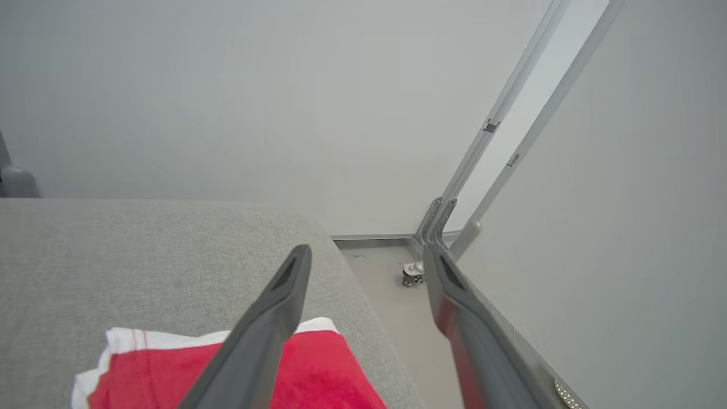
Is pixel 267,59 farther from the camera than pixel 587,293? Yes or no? No.
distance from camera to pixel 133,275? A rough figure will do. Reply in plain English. Somewhere near 22 cm.
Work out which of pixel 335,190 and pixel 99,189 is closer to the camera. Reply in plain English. Closer: pixel 99,189
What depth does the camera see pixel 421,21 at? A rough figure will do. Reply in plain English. Roughly 54 cm from the viewpoint.
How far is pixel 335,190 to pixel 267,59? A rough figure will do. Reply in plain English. It's about 34 cm.
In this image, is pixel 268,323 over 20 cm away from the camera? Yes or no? No.
